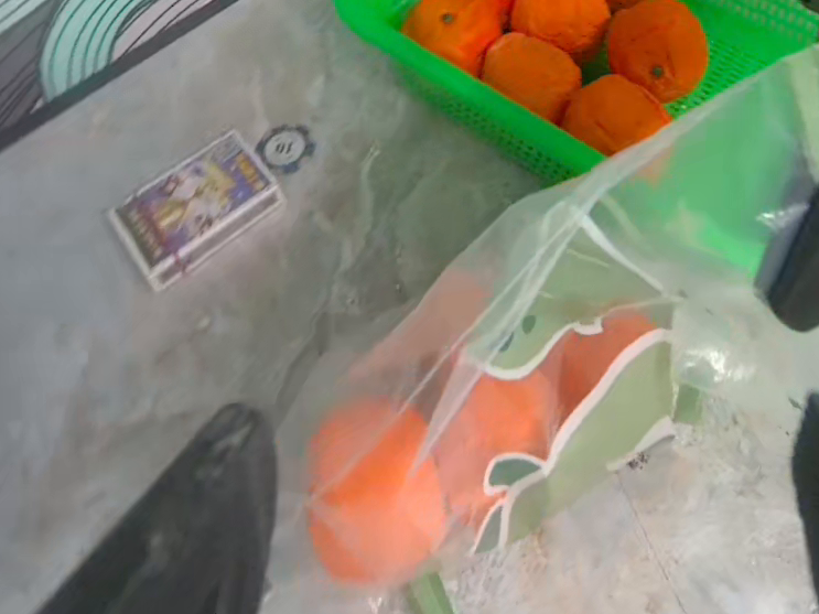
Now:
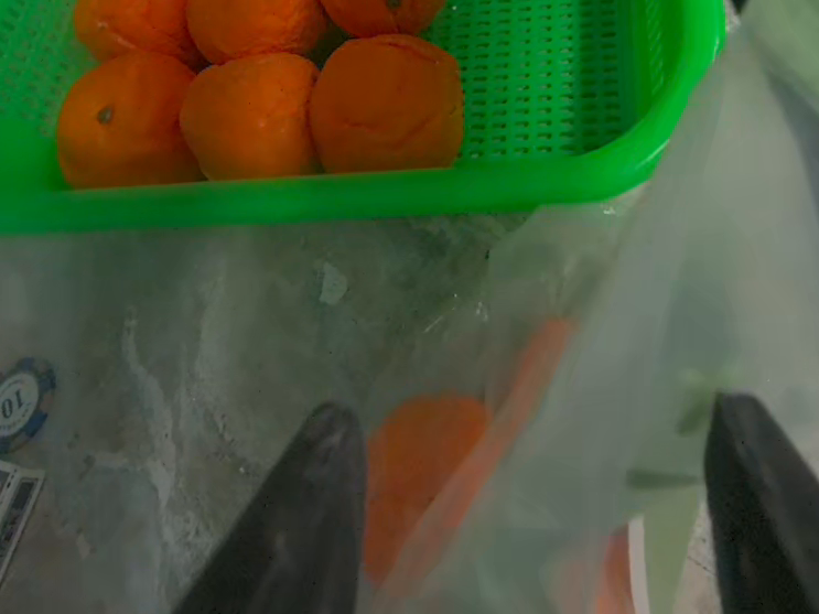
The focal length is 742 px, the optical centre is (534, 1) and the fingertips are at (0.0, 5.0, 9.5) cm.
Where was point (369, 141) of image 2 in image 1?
[601, 140]
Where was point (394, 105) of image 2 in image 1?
[629, 131]
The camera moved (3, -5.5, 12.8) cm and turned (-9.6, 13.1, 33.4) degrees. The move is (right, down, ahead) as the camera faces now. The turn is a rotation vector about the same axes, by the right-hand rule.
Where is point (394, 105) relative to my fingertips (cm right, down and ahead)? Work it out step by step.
Match in image 1: (629, 131)
Lens distortion: small
With the camera's turn undone = (629, 131) rotated by (9.6, -13.1, -33.4) degrees = (487, -13)
Parallax in y = -13 − 105 = -118 px
Pixels from centre = -13 − 1 = -14 px
Depth = (focal length × move down − pixels from centre × move ahead) / parallax = (742 × (-5.5) − (-14) × 12.8) / (-118) = (-4081 − (-179.2)) / (-118) = -3901.8 / (-118) = 33.1 cm
Right of the camera ≈ -6.3 cm
Down from the camera ≈ 4.3 cm
Offset = (right, down, depth) − fingertips = (-6.3, 4.3, 33.1) − (0.0, 5.0, 9.5) = (-6.3, -0.7, 23.6) cm
Between the fingers? no
